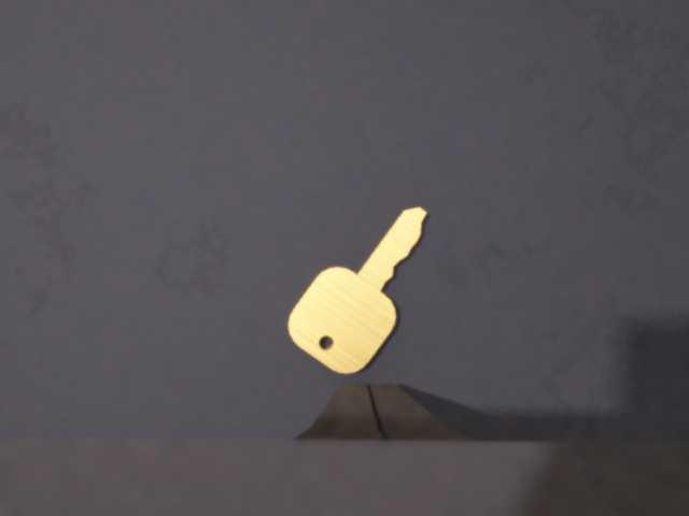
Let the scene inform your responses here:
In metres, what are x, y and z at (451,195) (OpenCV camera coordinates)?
(0.029, -0.017, 0.136)

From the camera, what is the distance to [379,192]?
0.135 meters

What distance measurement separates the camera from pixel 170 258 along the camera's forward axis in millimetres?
133

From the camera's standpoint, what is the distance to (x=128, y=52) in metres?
0.129

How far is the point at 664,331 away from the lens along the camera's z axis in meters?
0.141

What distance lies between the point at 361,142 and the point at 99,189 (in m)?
0.070

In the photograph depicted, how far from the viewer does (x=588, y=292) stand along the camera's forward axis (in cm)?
13.9

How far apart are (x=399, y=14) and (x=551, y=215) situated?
6.7 cm

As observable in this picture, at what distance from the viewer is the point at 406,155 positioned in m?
0.134

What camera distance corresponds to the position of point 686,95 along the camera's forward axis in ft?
0.448

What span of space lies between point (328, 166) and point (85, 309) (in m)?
0.075

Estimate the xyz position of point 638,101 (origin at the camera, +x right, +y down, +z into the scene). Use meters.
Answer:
(0.080, -0.042, 0.136)

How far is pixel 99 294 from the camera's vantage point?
0.437 ft

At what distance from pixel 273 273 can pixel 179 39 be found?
0.215 feet

